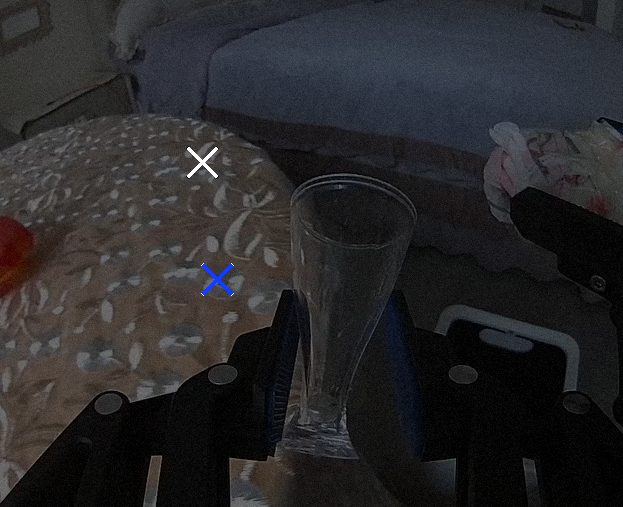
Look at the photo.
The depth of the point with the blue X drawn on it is 23.3 centimeters.
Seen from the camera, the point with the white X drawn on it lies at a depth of 34.8 centimeters.
